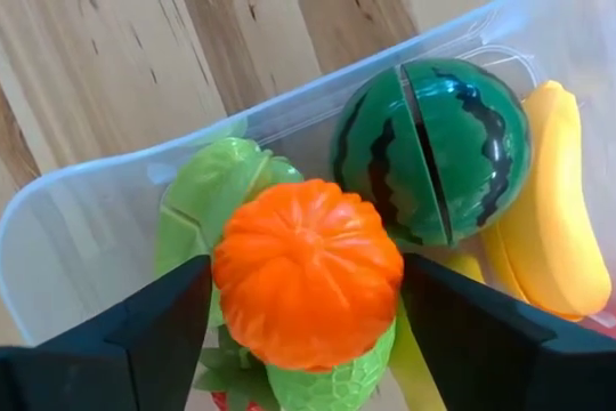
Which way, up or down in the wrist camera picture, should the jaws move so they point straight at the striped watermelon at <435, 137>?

Looks like up.

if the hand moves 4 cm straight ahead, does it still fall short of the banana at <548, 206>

no

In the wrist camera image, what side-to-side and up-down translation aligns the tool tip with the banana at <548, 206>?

It needs 9 cm to the right and 1 cm up.

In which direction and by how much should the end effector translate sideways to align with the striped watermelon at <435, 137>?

Around 3 cm to the right.

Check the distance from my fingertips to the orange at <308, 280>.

Looks like 2 cm.

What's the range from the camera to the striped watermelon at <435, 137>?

Depth: 10 cm.

